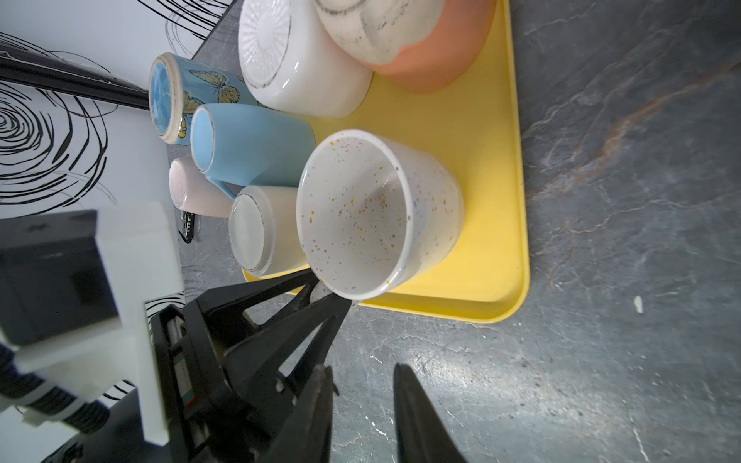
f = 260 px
Query: With y measured upward from the image's bottom edge, is the y of the speckled cream mug at pixel [379, 201] greater than the y of the white mug at pixel [302, 76]?
(1) yes
(2) no
Result: (2) no
Query: Coming at the white mug at pixel [302, 76] from the side nearest the gripper: is that from the left or right in the image?
(1) left
(2) right
Result: (2) right
Query: If the photo is rotated 90 degrees clockwise, which ends up farther left: the speckled cream mug at pixel [379, 201] or the white mug at pixel [302, 76]?
(1) the speckled cream mug
(2) the white mug
Result: (1) the speckled cream mug
